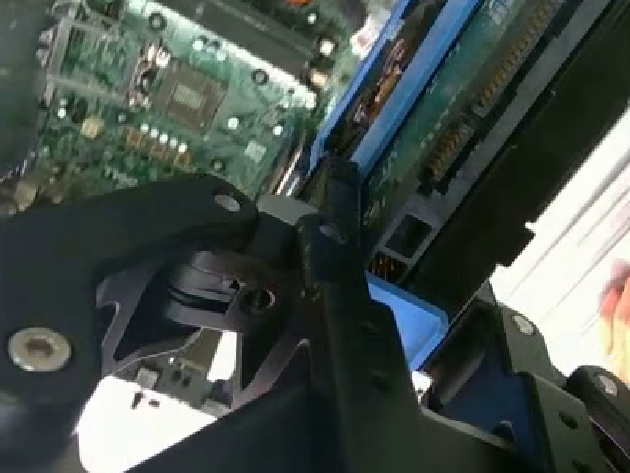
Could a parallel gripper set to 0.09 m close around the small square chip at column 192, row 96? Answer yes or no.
Yes

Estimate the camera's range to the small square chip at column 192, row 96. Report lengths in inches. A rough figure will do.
17 in

